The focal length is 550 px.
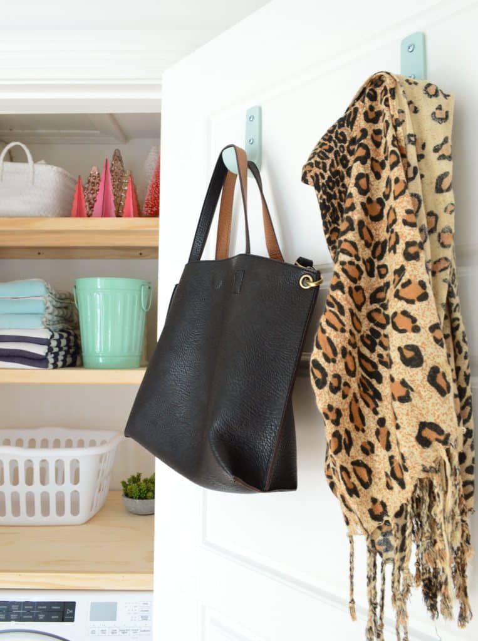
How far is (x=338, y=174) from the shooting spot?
0.68 metres

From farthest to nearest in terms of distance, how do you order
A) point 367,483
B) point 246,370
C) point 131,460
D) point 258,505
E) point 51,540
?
point 131,460, point 51,540, point 258,505, point 246,370, point 367,483

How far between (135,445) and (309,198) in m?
1.37

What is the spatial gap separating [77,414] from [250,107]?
136 cm

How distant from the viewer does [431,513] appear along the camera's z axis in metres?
0.55

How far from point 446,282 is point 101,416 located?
5.19 ft

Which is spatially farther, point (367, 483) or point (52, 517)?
point (52, 517)

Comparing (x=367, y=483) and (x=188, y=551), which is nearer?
(x=367, y=483)

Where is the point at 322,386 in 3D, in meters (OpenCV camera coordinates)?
(0.09, 0.07, 0.58)

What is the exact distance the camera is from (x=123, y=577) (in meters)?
1.31

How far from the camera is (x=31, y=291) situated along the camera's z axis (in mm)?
1559

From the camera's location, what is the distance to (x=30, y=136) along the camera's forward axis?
6.30 ft

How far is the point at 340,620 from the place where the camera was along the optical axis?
74 cm

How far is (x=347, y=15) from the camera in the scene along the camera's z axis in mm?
777

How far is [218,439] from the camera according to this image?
2.24ft

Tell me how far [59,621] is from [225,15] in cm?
142

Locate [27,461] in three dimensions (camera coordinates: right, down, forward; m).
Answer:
(-0.75, 0.50, 1.96)

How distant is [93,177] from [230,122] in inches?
29.1

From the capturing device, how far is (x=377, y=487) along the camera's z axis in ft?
1.87

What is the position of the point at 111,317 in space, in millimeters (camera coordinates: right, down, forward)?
(-343, -8, 1483)

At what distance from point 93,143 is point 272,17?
4.06ft

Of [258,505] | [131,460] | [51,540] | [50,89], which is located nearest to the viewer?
[258,505]

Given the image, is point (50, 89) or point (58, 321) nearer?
point (50, 89)
